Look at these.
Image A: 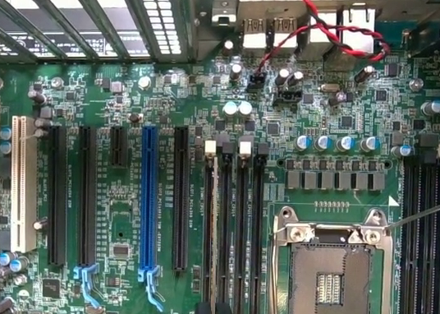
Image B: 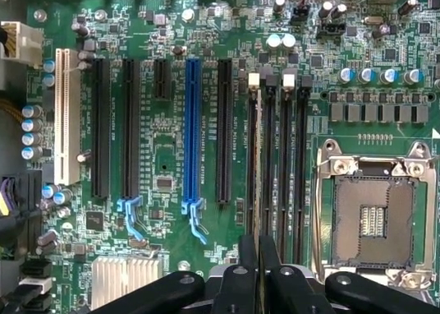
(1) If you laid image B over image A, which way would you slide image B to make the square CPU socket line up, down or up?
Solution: down
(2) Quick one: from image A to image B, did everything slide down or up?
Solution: up
